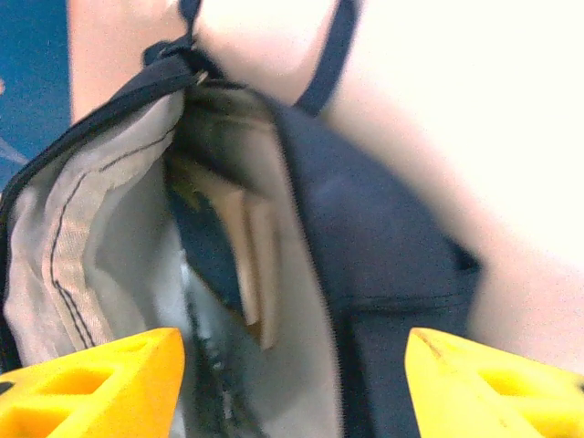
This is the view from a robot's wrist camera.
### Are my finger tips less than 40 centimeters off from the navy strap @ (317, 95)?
Yes.

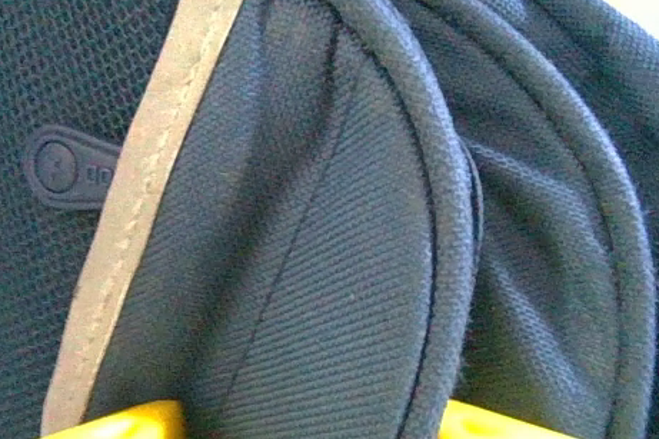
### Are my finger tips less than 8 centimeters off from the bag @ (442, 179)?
Yes.

